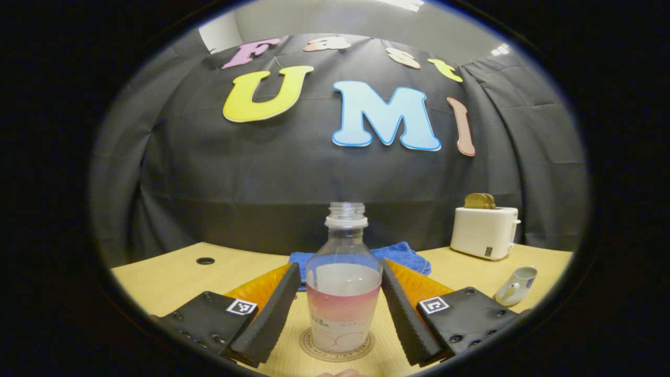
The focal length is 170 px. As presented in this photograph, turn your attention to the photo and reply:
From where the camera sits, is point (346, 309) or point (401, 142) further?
point (401, 142)

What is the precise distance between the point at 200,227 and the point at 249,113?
0.510 metres

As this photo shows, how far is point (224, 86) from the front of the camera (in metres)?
0.484

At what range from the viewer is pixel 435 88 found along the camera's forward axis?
1.766ft

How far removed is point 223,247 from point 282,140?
1.565 feet

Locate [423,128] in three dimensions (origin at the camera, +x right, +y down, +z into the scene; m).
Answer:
(0.317, -0.258, 0.506)

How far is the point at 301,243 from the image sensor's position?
1.573ft

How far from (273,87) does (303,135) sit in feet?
0.992

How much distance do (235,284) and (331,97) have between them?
682 mm

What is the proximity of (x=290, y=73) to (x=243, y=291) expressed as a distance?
76.8 centimetres

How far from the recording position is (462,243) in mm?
418

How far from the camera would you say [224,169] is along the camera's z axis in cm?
46.3

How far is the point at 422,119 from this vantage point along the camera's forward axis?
509 mm

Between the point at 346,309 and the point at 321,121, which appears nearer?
the point at 346,309

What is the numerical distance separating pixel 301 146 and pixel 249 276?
0.434 m

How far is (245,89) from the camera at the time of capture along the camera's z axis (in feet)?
1.605

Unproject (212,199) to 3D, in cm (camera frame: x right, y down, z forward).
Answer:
(-42.2, 3.4, 45.7)

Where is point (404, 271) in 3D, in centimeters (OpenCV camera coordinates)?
(5.7, 7.5, 11.4)

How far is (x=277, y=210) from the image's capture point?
1.550ft

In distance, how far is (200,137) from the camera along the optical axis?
45.5 centimetres
